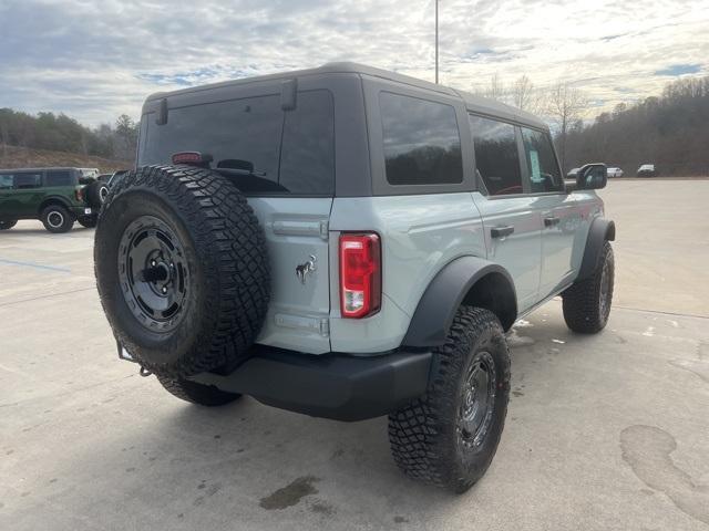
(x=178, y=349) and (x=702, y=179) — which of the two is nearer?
(x=178, y=349)

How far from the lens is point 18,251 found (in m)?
11.6

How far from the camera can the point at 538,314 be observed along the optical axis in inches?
233

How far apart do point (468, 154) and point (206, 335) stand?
5.62 ft

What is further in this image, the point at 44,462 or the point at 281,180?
the point at 44,462

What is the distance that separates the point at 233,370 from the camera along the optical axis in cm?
238

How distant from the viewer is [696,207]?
63.6 ft

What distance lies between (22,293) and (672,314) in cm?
794

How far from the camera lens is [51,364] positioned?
4477mm

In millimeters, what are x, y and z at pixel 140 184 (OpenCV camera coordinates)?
(-902, -343, 2273)

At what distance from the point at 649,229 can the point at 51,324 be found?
1274 cm

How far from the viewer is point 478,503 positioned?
8.41 ft

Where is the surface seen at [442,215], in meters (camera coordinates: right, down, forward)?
(0.42, -0.24, 2.55)

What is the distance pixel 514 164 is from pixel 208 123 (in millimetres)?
1981

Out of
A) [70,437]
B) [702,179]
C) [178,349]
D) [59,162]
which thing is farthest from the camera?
[59,162]

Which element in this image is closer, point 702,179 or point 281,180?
point 281,180

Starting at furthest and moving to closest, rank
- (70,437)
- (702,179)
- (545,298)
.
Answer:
(702,179)
(545,298)
(70,437)

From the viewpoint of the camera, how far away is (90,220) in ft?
52.5

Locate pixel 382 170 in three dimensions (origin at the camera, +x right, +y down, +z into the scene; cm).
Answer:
(12, -40, 229)

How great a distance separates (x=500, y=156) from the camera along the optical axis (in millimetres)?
3402

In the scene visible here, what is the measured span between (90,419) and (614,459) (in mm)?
3161

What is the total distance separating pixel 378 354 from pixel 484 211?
3.73ft

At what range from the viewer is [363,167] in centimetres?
222
